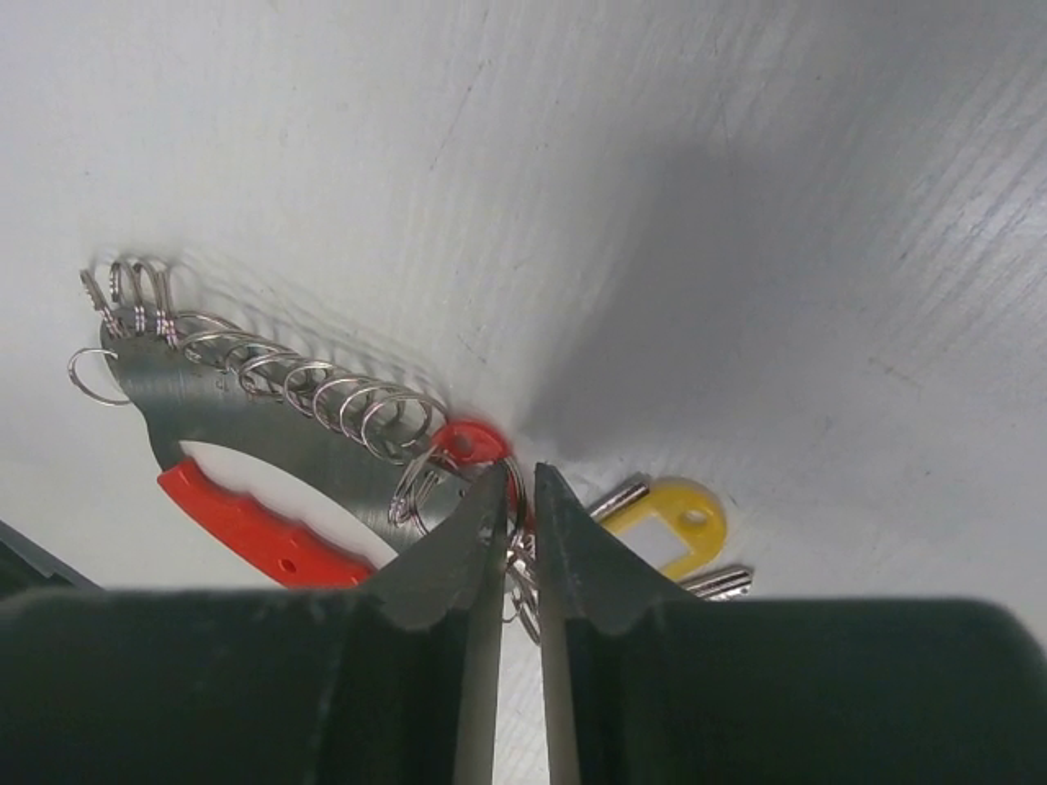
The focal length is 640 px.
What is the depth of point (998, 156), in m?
0.096
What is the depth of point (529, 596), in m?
0.178
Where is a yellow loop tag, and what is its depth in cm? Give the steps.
Pixel: (681, 507)
Edge pixels: (643, 497), (715, 556)
Size in pixels = sqrt((715 - 643)^2 + (556 - 497)^2) = 93 px
Actual size ≈ 2.2 cm
Depth = focal length * actual size / size in pixels = 640 * 2.2 / 93 = 15.1 cm
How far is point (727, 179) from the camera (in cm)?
11.2
